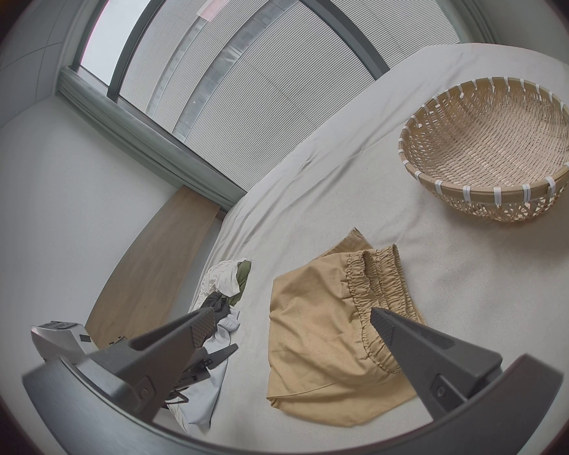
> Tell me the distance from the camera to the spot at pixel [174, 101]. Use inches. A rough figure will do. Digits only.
38
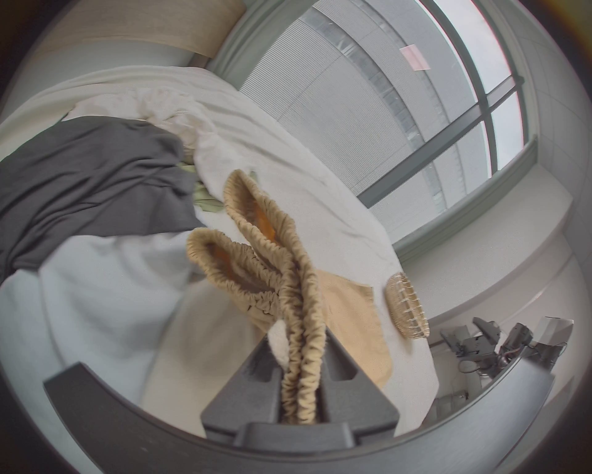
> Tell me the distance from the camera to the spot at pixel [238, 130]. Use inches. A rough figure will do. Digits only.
16
